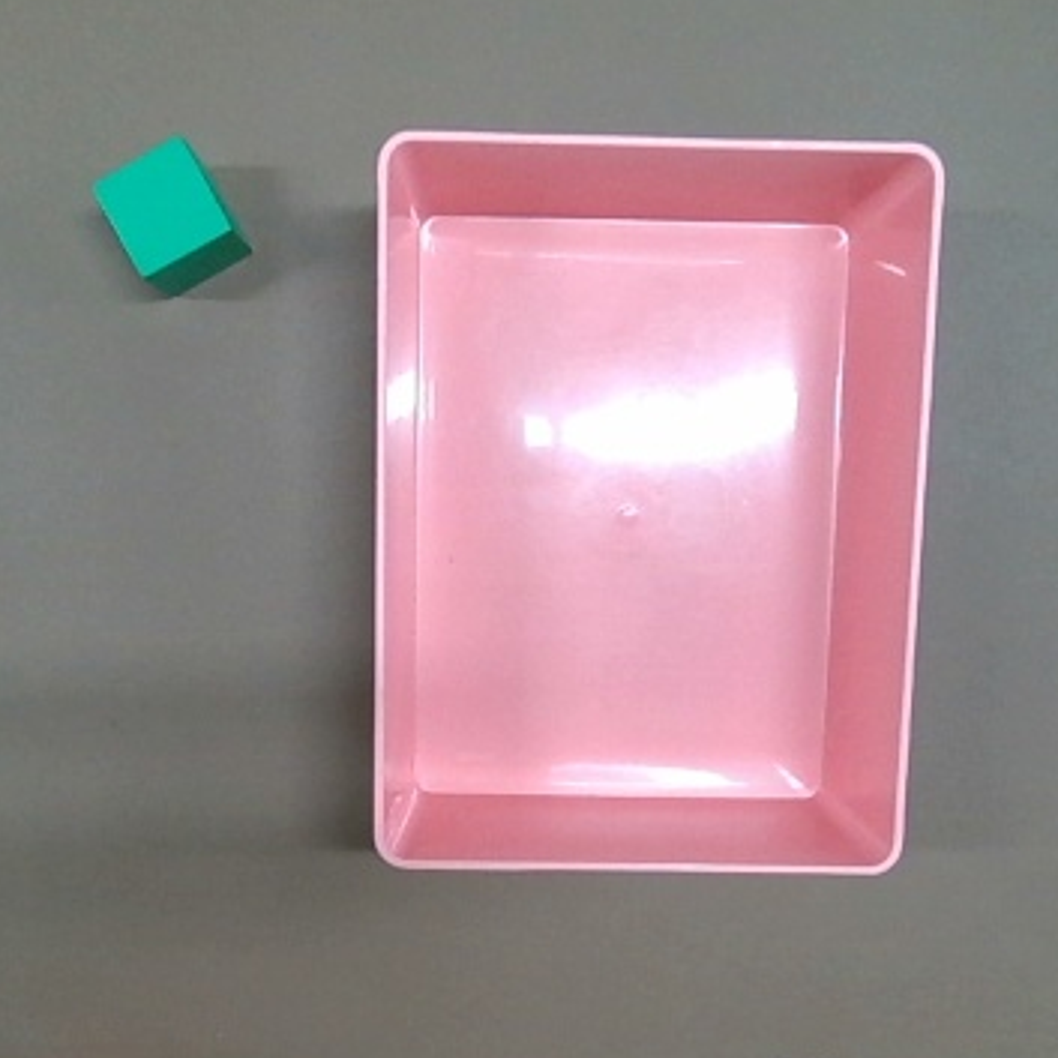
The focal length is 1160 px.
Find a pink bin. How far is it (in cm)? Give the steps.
Location: (912, 537)
Endpoints: (641, 871), (661, 143)
Apparent size = √((661 - 641)² + (871 - 143)²) = 728 px
Real size ≈ 32.4 cm
Distance = focal length · real size / apparent size = 1160 · 32.4 / 728 = 51.6 cm
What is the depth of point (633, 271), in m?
0.590
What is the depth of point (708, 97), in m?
0.576
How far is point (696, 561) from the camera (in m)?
0.611
